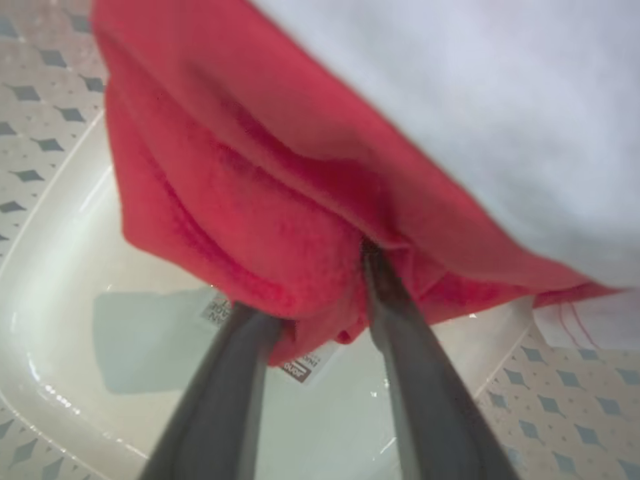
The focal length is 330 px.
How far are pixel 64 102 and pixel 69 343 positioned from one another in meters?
0.100

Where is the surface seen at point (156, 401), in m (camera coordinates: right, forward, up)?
(-0.074, 0.152, -0.073)

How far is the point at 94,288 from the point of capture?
14.2cm

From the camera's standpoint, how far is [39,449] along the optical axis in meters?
0.126

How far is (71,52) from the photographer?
0.332 ft

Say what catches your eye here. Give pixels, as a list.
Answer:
- small printed label (301, 366)

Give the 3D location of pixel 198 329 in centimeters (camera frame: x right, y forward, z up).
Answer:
(-5.4, 14.9, -4.0)

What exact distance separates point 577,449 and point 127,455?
0.173 meters

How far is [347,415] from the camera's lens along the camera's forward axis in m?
0.152

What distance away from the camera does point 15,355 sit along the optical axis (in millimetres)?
136

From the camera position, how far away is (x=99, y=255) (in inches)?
5.48

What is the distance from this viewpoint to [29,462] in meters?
0.120

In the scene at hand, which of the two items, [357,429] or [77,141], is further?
[357,429]

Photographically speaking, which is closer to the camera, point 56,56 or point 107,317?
point 56,56

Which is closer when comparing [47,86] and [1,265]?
[47,86]

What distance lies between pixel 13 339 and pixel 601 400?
0.718ft

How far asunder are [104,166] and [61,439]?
4.39 inches

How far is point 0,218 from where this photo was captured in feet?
0.392
